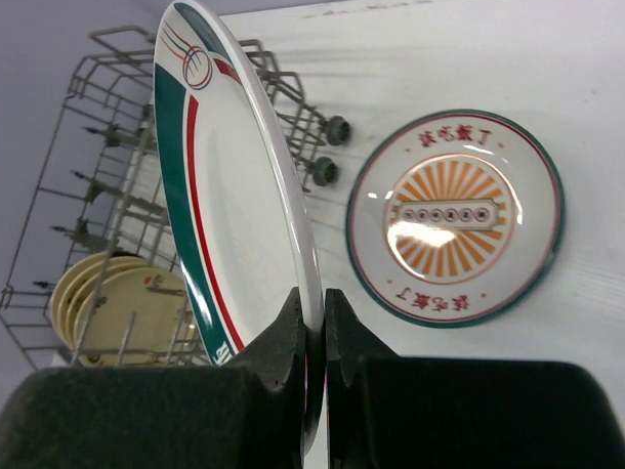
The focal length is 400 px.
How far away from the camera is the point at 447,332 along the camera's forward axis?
0.382 metres

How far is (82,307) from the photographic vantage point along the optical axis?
0.476 metres

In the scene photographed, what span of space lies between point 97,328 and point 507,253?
1.522ft

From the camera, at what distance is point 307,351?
4.06 inches

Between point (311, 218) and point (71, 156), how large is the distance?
506mm

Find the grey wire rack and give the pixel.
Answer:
(89, 160)

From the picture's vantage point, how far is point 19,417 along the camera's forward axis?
0.032m

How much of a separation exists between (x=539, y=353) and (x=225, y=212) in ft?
0.933

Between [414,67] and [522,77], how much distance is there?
0.120 meters

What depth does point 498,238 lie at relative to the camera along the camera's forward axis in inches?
13.37

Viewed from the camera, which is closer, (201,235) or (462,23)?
(201,235)

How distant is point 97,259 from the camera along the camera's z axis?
541mm

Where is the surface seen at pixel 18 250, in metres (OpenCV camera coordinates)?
(-0.497, 0.027, 0.683)

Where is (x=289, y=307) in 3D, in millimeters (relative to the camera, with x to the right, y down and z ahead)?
(-7, 22, 119)

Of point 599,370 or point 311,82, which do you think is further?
point 311,82

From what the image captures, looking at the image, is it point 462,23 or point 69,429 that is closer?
point 69,429

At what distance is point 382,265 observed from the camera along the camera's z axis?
15.54 inches

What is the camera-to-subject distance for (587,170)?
1.094ft
